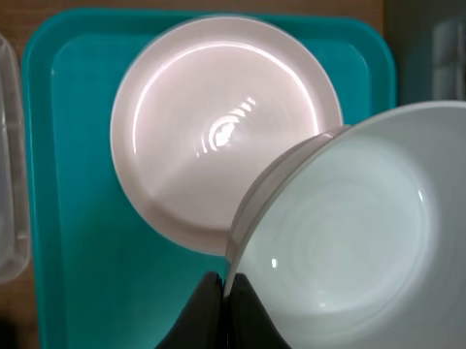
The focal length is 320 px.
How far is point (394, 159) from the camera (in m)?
0.123
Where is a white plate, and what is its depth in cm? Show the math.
Position in the image: (227, 96)
Endpoints: (134, 206), (289, 35)
Apparent size = √((289 − 134)² + (206 − 35)²) = 231 px
Actual size ≈ 18.2 cm
Depth = focal length × actual size ÷ apparent size = 320 × 18.2 ÷ 231 = 25.2 cm
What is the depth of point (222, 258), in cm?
27.4
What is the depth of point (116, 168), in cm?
23.5
